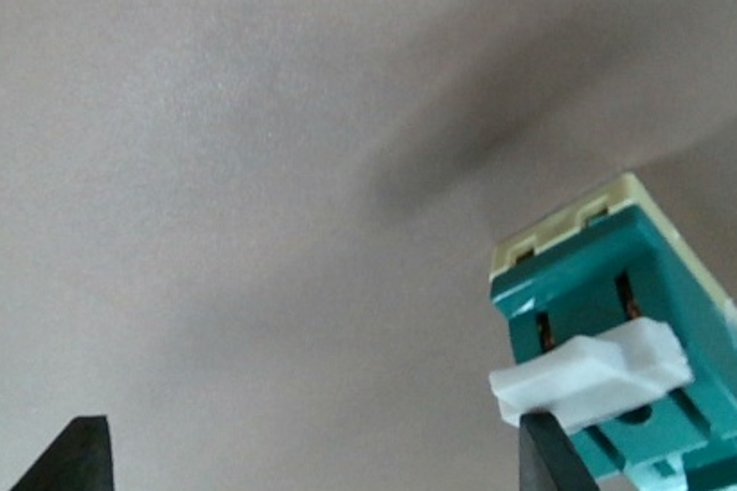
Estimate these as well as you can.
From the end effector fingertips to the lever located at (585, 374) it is 0.06 m.
